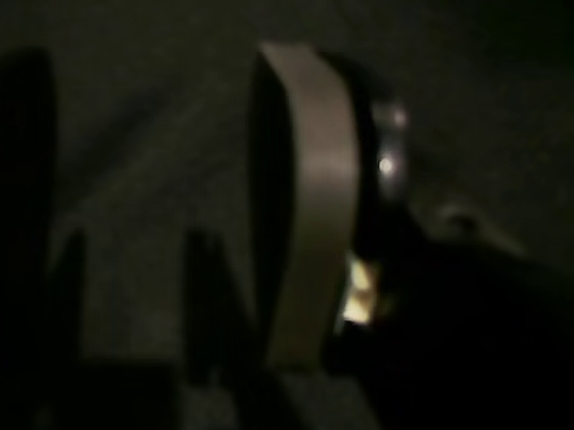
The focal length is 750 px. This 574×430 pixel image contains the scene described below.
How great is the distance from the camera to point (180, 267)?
0.215 metres

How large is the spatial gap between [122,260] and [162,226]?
0.015 metres

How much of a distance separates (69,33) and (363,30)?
97 mm

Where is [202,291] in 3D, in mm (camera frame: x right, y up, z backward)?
(-25, -21, -212)

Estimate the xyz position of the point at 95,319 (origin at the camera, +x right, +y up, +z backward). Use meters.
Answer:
(-0.056, -0.030, -0.211)

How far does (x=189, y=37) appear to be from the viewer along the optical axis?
0.782 feet

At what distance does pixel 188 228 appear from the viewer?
0.718 ft

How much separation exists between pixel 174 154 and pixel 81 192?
31mm

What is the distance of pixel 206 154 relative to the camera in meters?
0.225

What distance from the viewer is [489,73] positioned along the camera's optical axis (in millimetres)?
236

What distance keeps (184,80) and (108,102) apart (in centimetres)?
2.5

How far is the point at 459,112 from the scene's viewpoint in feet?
0.761

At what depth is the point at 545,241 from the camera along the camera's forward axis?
0.217 m

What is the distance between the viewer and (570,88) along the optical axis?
233 mm

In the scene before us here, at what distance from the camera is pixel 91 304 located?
212mm

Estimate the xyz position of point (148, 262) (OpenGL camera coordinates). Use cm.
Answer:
(-4.1, -1.4, -21.6)
